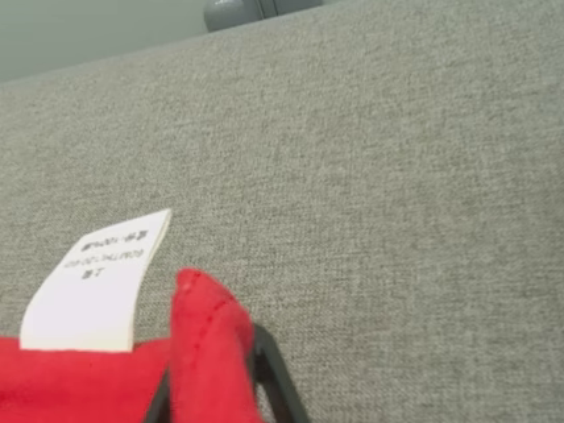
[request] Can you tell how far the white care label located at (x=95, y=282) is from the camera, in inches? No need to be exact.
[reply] Roughly 7 in
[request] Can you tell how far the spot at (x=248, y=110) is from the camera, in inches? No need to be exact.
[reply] Roughly 9 in
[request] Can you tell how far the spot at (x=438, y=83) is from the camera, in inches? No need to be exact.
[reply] Roughly 9 in
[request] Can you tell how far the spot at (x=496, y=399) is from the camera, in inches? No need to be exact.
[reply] Roughly 6 in
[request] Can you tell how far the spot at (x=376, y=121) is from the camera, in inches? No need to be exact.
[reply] Roughly 8 in
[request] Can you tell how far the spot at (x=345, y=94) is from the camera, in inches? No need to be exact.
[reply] Roughly 9 in
